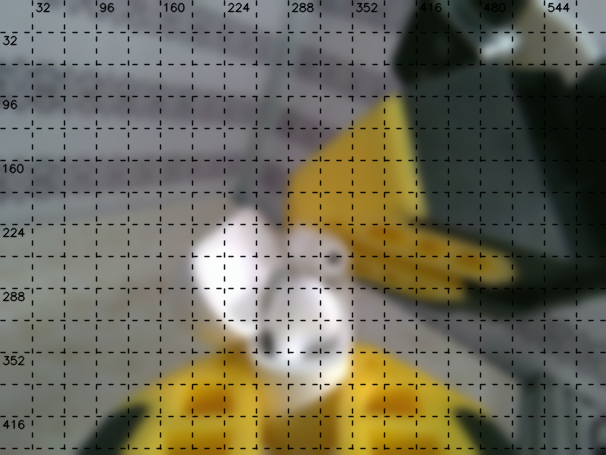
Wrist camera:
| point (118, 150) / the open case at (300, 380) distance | 660 millimeters |
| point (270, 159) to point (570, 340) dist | 694 millimeters |
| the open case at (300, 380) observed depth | 67 millimeters |
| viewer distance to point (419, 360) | 580 millimeters |
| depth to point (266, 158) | 903 millimeters |
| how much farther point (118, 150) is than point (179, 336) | 166 millimeters |
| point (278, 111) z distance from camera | 857 millimeters |
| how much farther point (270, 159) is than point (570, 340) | 272 millimeters |
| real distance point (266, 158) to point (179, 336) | 540 millimeters |
